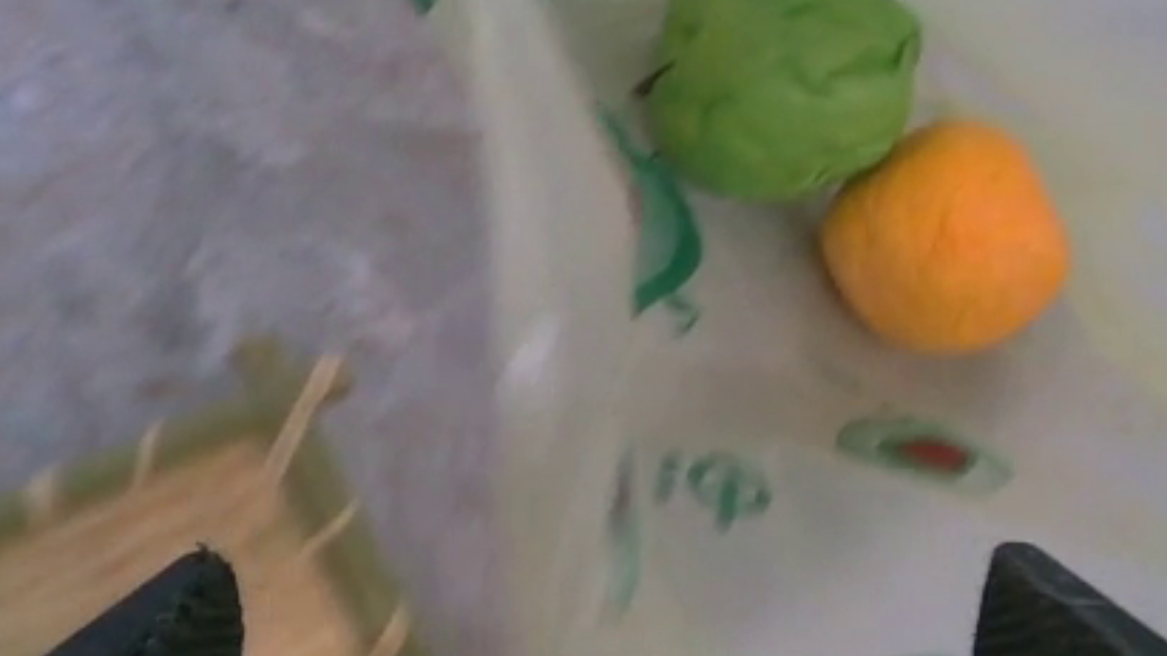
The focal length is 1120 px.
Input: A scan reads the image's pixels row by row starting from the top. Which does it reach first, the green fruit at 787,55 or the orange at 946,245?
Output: the green fruit
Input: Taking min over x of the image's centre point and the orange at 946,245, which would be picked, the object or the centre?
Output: the centre
